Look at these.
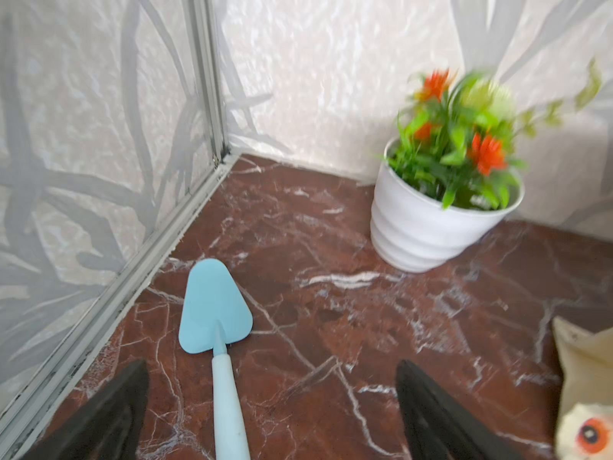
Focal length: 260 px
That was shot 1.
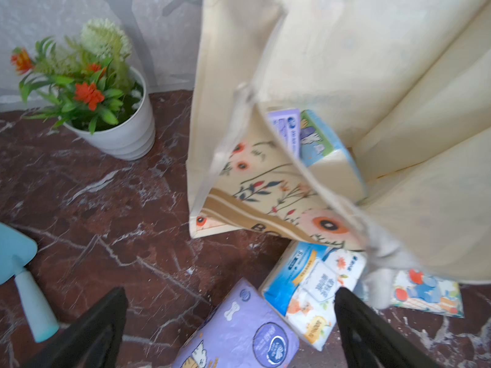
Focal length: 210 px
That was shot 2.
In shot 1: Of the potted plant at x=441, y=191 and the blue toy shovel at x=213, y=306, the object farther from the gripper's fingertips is the potted plant.
